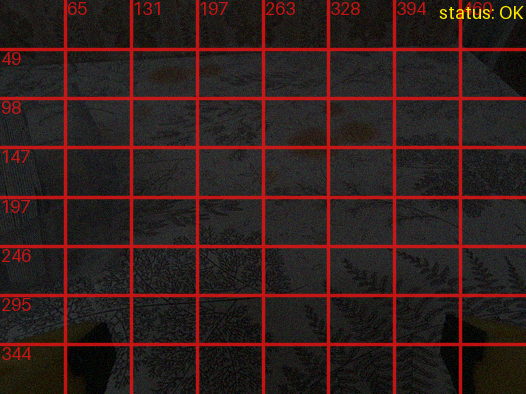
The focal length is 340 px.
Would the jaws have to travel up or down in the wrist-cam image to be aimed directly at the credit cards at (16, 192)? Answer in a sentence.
Nudge it up.
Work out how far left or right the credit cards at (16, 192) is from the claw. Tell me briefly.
Maybe 11 centimetres to the left.
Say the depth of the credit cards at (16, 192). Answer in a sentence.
I'd estimate 14 centimetres.
